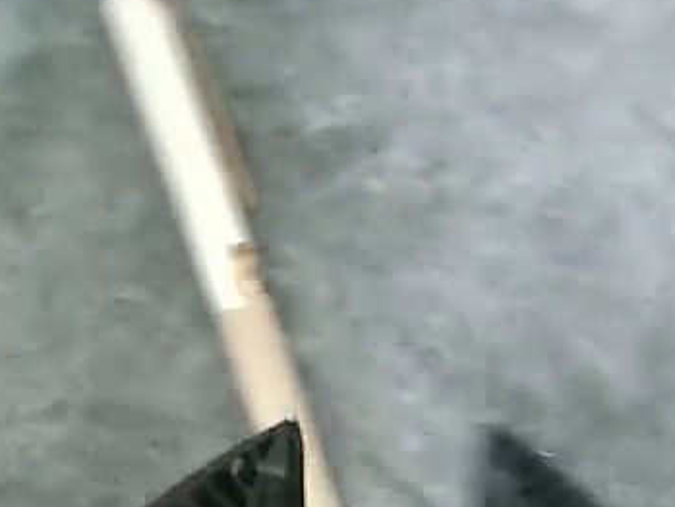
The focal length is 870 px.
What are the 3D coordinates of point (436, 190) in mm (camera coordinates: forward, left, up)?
(184, -21, 13)

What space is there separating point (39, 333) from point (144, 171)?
0.136 ft

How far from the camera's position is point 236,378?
0.187 m

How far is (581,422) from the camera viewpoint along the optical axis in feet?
0.596

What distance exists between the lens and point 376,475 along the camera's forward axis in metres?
0.184

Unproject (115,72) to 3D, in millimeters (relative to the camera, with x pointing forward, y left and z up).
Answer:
(189, 47, 38)

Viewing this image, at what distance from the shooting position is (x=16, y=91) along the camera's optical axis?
19.1 cm

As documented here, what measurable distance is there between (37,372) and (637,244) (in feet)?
0.429

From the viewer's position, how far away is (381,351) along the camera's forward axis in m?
0.185

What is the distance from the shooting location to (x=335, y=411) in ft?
0.607

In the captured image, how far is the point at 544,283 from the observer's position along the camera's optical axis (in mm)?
183

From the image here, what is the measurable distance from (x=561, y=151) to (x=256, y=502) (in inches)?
4.11

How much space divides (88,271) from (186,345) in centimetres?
2.6

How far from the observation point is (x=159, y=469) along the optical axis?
18.8 cm

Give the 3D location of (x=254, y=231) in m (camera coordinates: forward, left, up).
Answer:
(0.186, 0.018, 0.005)

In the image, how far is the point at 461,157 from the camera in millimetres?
184

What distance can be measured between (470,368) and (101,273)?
3.20 inches

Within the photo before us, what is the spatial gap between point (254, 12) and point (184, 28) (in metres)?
0.015
